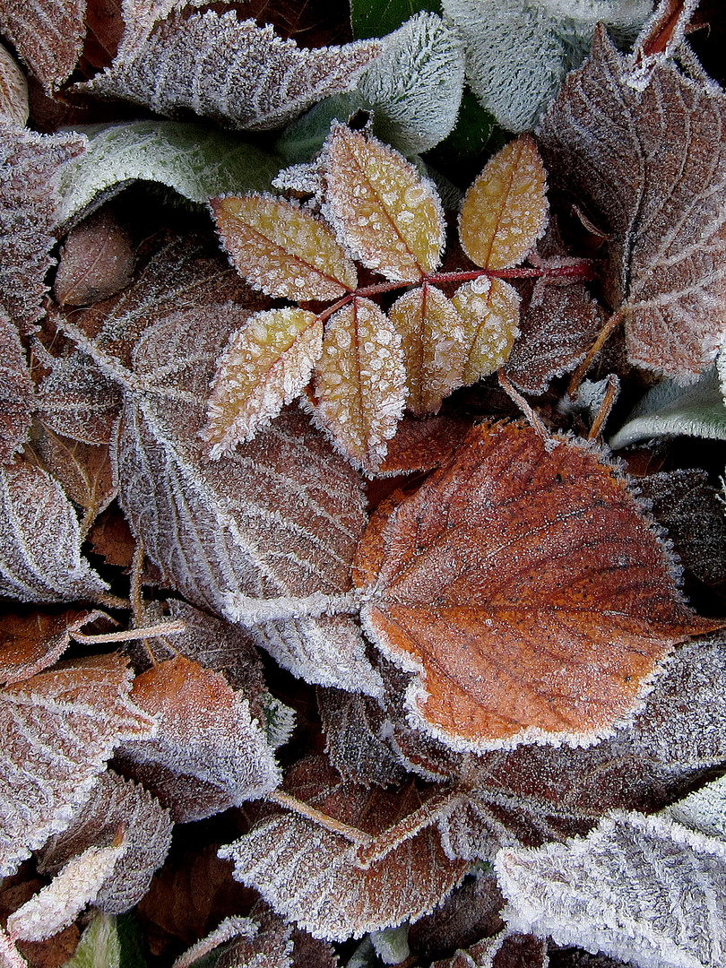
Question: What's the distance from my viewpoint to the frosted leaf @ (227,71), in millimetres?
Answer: 229 mm

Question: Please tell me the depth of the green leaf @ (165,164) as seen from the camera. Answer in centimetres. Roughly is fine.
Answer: 23 cm

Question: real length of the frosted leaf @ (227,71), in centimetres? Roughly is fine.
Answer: 6 cm

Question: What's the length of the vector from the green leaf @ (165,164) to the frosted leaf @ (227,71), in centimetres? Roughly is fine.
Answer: 2 cm

